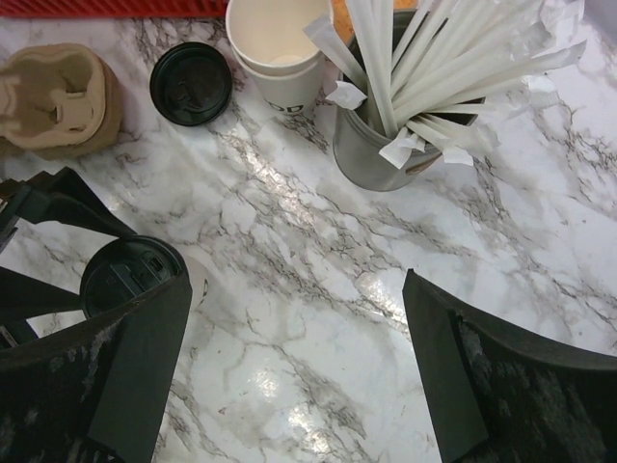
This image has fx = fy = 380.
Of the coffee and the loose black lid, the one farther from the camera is the loose black lid.
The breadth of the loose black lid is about 9.1 cm.
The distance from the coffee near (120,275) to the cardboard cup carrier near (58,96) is 24.5 cm.
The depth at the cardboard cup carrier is 40.8 cm.
